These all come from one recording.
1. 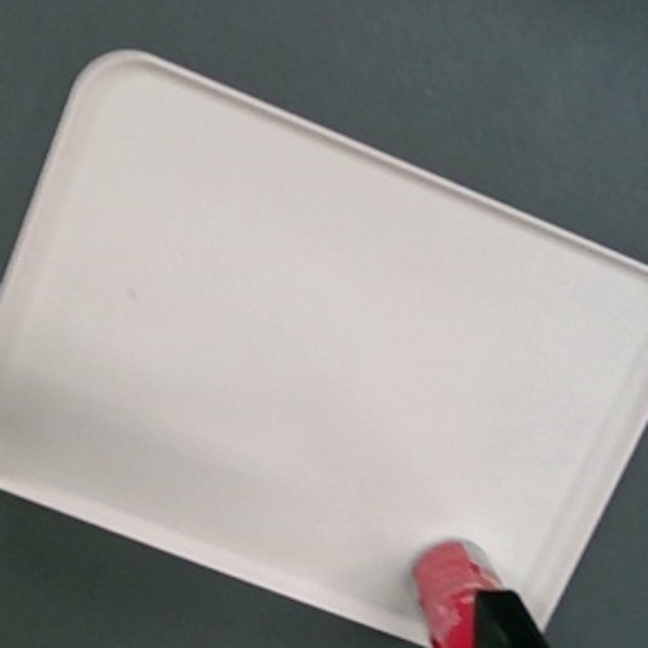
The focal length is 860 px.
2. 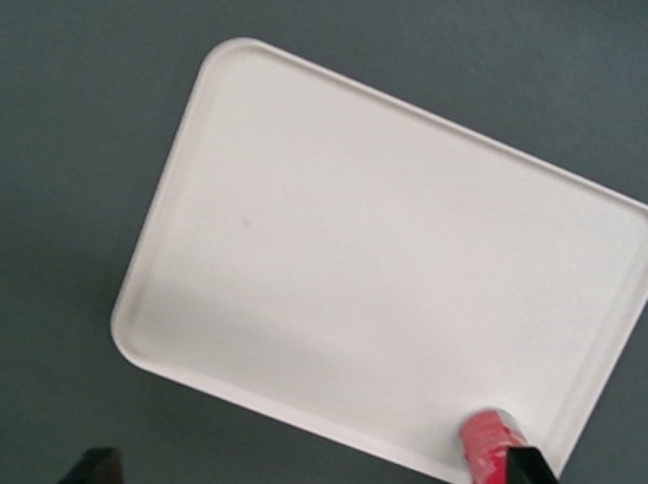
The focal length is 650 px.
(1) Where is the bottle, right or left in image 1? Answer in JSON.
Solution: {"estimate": "right"}
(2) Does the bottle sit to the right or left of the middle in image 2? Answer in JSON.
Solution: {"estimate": "right"}
